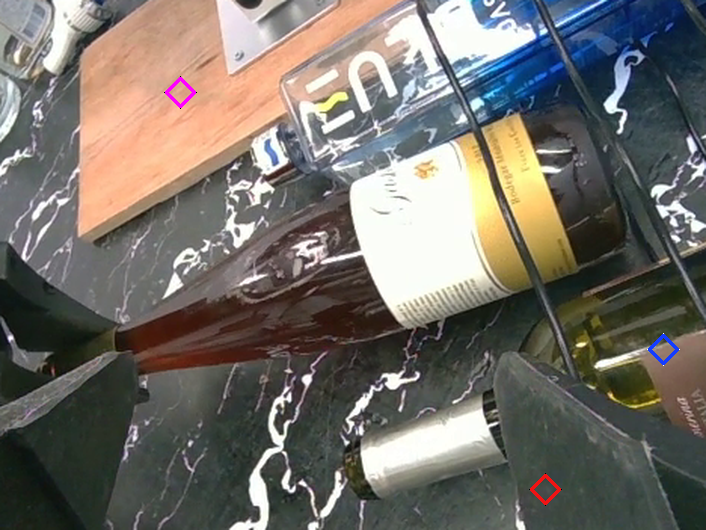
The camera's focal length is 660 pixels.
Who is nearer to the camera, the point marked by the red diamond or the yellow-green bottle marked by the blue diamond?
The point marked by the red diamond
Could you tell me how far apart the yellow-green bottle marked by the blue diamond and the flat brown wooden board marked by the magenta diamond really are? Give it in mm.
Roughly 426 mm
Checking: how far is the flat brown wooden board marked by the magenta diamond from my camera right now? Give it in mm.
Roughly 526 mm
